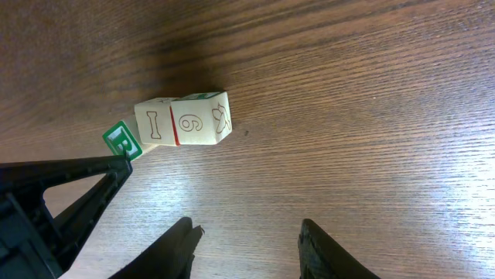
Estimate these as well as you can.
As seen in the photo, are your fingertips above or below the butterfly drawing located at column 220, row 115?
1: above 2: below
2: below

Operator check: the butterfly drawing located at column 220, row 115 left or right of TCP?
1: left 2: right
1: left

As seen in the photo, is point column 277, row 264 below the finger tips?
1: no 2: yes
2: yes

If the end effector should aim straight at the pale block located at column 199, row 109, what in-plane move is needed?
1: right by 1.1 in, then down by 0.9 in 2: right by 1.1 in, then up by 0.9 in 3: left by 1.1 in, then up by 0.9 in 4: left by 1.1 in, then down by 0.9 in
3: left by 1.1 in, then up by 0.9 in

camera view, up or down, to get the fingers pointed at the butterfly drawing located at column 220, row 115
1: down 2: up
2: up

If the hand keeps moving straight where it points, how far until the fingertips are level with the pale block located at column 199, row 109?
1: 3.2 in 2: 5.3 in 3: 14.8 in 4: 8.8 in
1: 3.2 in

